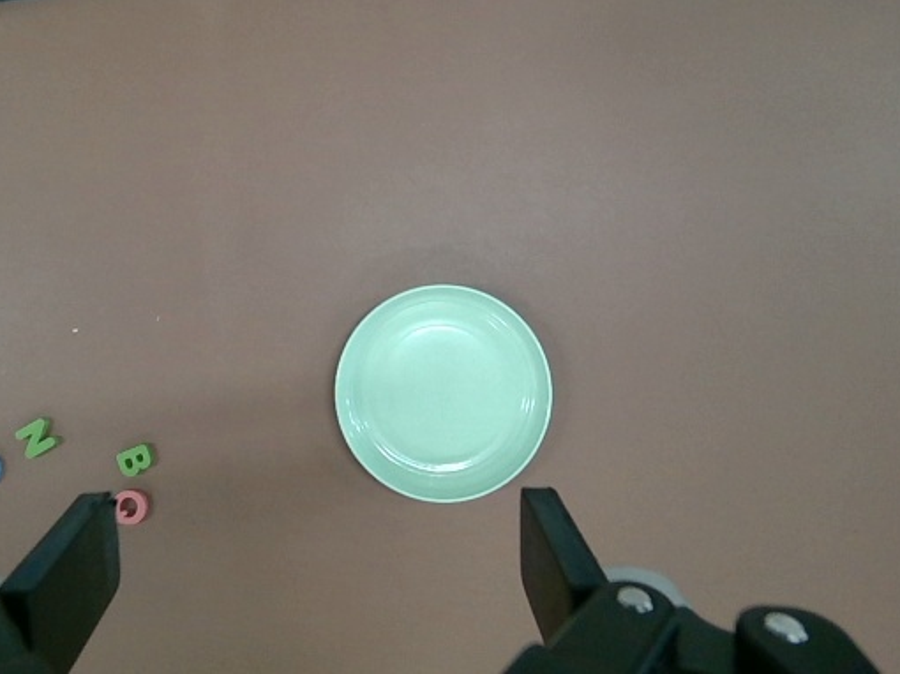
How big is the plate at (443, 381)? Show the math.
Physical size ≈ 19.7 cm
Edges: (443, 284), (443, 501)
Size in the image = 501 − 284 = 217 px
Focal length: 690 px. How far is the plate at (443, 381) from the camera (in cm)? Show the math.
Distance from the camera = focal length × physical size / size in the image = 690 × 19.7 / 217 = 62.6 cm
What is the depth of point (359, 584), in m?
0.638
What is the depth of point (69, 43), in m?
0.683
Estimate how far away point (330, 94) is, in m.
0.671
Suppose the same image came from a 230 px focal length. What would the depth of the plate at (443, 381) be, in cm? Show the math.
Distance from the camera = focal length × physical size / size in the image = 230 × 19.7 / 217 = 20.9 cm
